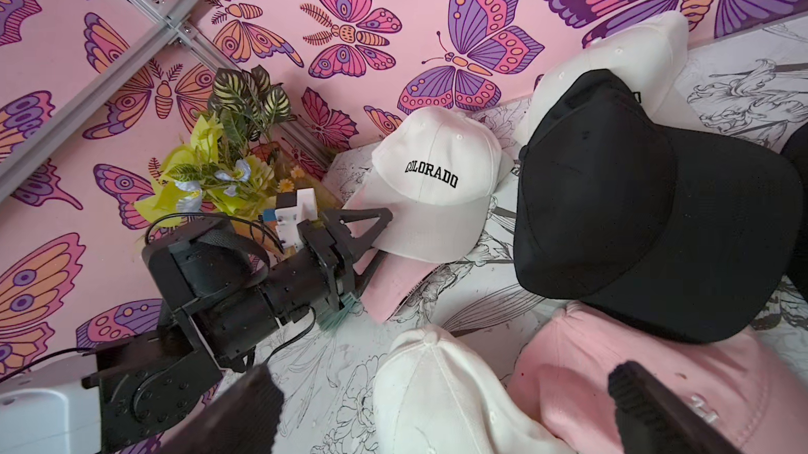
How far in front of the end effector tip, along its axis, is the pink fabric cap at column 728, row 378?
8.9 centimetres.
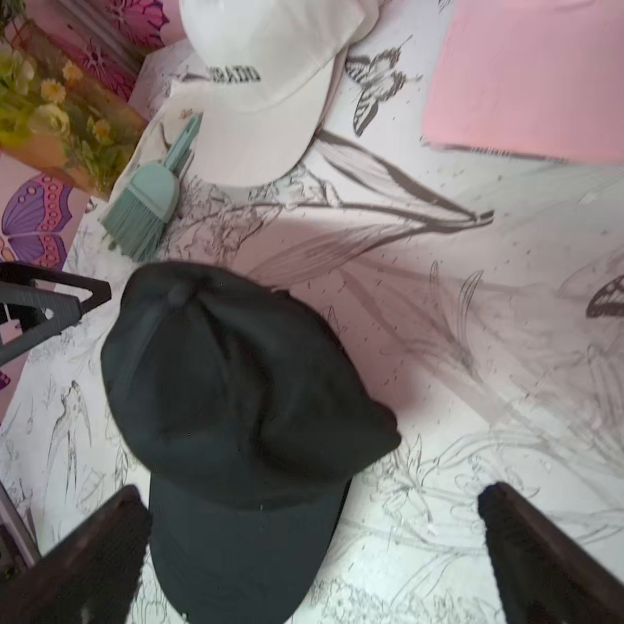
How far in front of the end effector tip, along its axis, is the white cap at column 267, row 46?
30.3 centimetres.
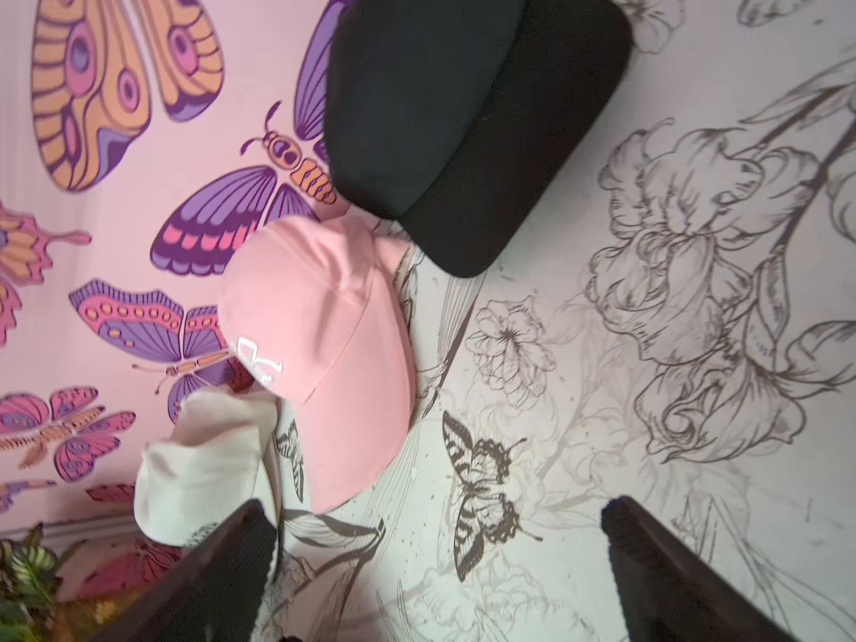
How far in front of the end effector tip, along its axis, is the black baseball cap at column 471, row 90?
19.9 centimetres.
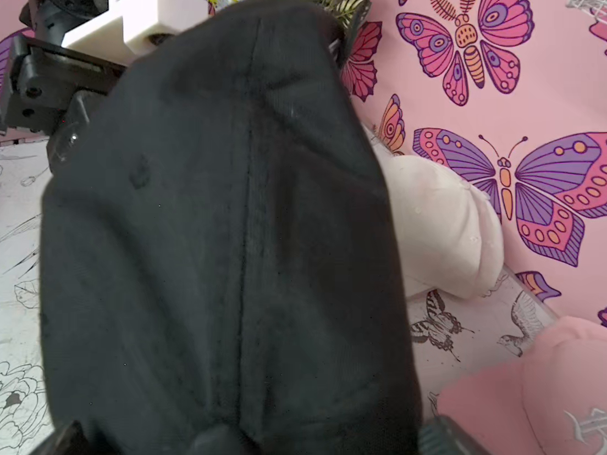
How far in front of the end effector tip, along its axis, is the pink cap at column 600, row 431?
14.7 centimetres.
